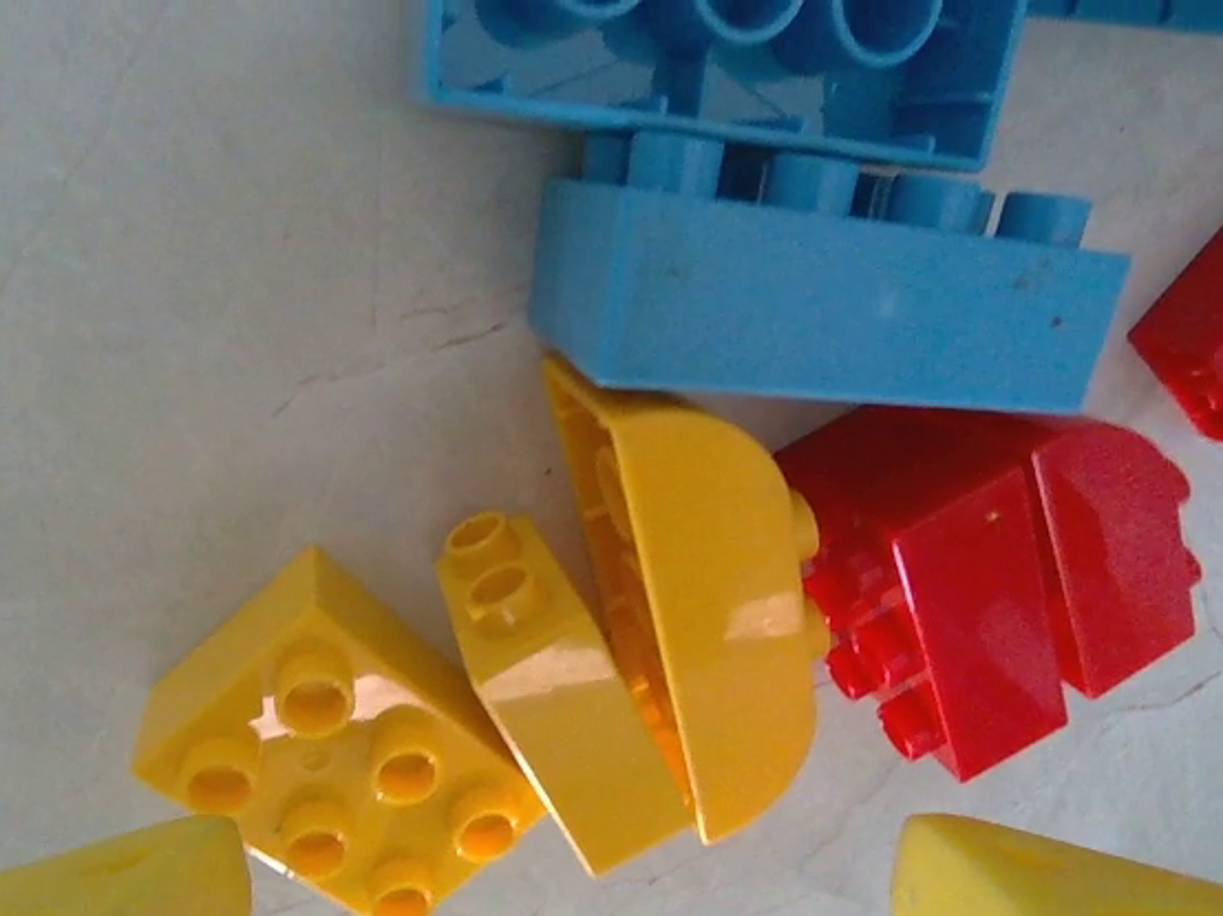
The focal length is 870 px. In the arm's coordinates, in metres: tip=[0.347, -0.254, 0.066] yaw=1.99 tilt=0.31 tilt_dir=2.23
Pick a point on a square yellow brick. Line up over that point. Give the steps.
Square yellow brick: at (336, 773)
Where the gripper would land: (534, 779)
Gap right in the picture ≈ -0.023 m
Gap up in the picture ≈ -0.004 m
Picture right, in the arm's axes = (cos(yaw), sin(yaw)) = (cos(1.99), sin(1.99)) = (-0.407, 0.913)
Picture up, in the arm's axes = (-sin(yaw), cos(yaw)) = (-0.913, -0.407)
Move = gap right · picture right + gap up · picture up = -0.023 · (-0.407, 0.913) + (-0.004) · (-0.913, -0.407) = (0.013, -0.019) m
Target = tip + move = (0.347, -0.254) + (0.013, -0.019) = (0.360, -0.273) m
Length of the move = √(0.013² + (-0.019)²) = 0.023 m
Lined up before moving (within 0.02 m)? 0.023 ≥ 0.02, so no
